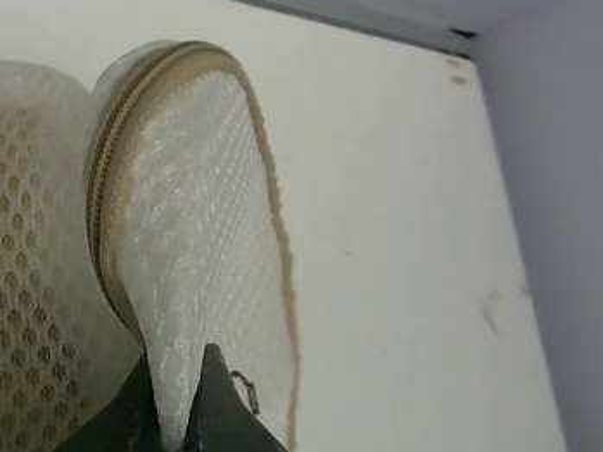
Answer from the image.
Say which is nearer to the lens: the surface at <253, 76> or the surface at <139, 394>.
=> That's the surface at <139, 394>.
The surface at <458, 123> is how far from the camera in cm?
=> Estimated at 67.8 cm.
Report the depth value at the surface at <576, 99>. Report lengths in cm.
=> I'd say 72.2 cm.
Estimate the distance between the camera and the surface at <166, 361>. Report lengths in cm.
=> That's 11.6 cm.
